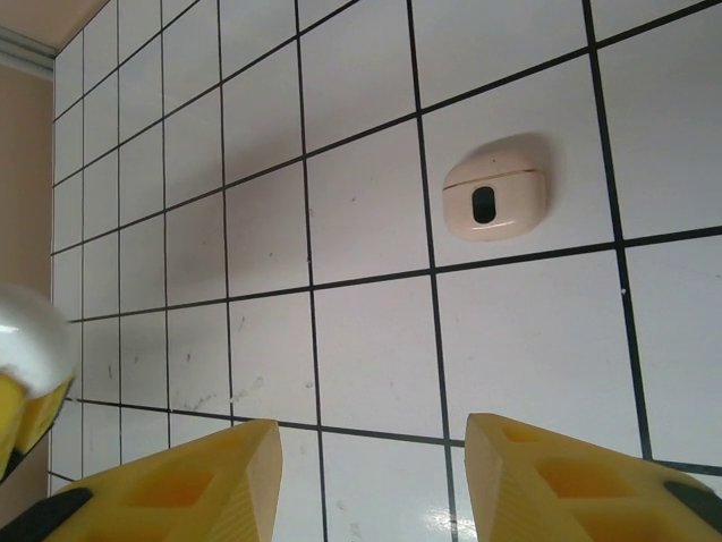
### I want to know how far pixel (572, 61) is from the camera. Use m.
0.228 meters

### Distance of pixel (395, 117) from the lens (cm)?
29.3 centimeters

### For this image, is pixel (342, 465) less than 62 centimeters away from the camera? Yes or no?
Yes

